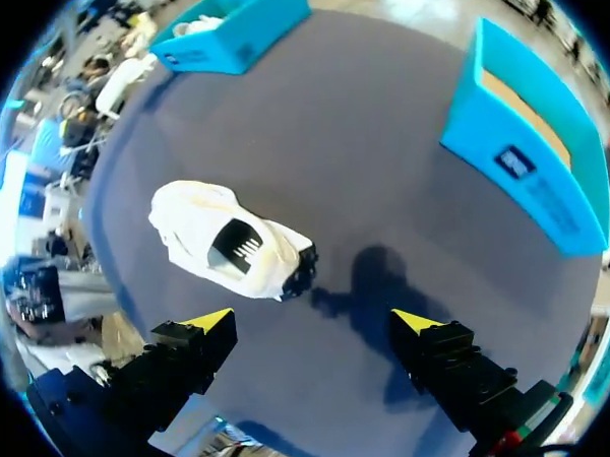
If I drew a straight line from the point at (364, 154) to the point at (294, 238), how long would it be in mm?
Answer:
about 156 mm
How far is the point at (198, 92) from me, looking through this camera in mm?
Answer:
about 388 mm
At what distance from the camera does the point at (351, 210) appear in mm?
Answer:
about 284 mm
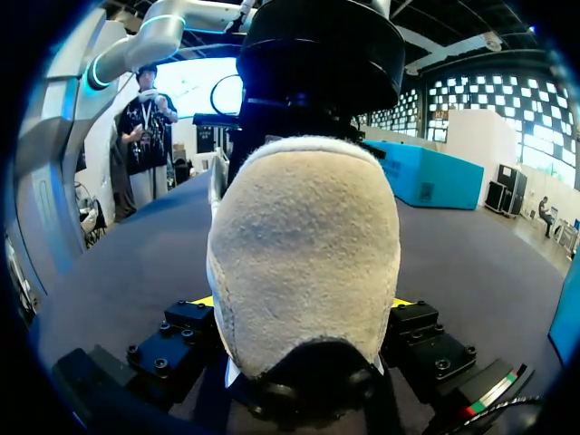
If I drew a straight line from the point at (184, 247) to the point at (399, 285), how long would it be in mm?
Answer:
about 255 mm
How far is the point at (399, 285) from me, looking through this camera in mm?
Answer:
about 168 mm
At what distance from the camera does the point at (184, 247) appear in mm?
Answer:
about 210 mm
